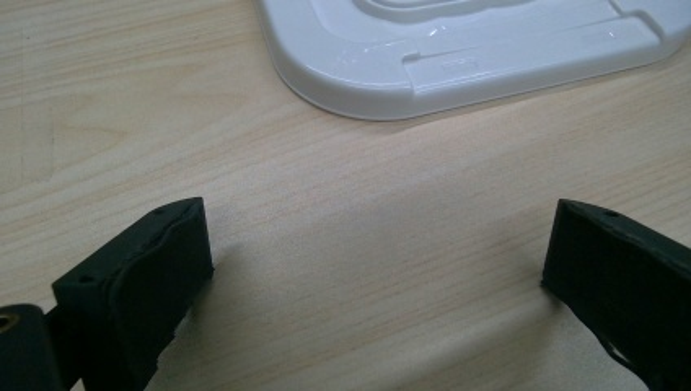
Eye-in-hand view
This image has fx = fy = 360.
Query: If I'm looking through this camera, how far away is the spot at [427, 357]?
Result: roughly 89 mm
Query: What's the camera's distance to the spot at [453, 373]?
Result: roughly 87 mm
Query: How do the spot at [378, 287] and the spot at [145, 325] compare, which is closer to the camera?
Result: the spot at [145, 325]
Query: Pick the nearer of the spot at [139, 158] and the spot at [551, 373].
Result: the spot at [551, 373]
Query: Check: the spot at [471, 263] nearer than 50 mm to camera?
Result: no
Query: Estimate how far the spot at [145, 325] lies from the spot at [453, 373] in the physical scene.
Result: roughly 70 mm
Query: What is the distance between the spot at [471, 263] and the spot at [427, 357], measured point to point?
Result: roughly 28 mm
